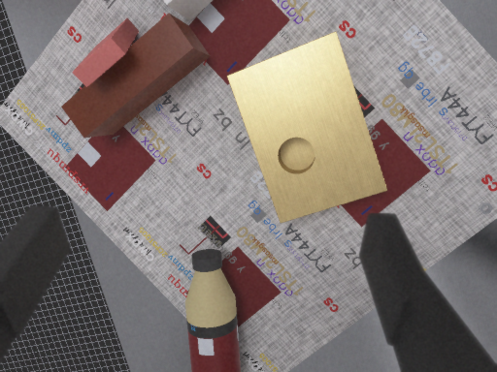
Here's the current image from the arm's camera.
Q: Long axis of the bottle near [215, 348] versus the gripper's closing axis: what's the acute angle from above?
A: 85°
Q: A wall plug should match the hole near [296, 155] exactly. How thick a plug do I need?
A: 1.3 inches
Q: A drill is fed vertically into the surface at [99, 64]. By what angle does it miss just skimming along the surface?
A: 63°
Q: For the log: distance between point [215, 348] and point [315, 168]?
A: 7.9 inches
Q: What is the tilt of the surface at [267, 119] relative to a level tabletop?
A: 0°
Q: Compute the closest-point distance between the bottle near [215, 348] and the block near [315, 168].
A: 2.7 inches
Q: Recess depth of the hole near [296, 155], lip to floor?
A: 0.9 inches
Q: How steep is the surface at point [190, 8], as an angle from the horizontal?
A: 90°
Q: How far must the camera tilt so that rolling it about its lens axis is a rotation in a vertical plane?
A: 75°
